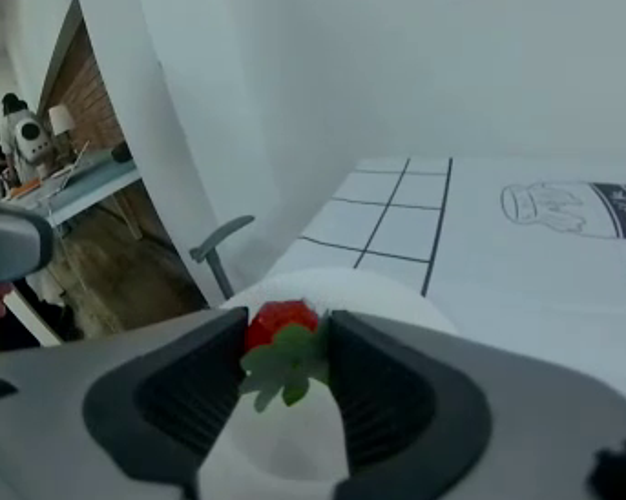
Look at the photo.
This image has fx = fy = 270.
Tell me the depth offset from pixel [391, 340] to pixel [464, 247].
by 11.5 cm
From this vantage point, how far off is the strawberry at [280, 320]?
It's about 11.3 cm away.
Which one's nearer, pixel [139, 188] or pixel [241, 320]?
Going with pixel [241, 320].
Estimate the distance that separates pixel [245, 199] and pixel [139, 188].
Straight line: 114.8 cm.
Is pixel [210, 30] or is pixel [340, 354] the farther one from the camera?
pixel [210, 30]
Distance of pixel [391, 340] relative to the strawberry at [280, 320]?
Looks like 4.5 cm.
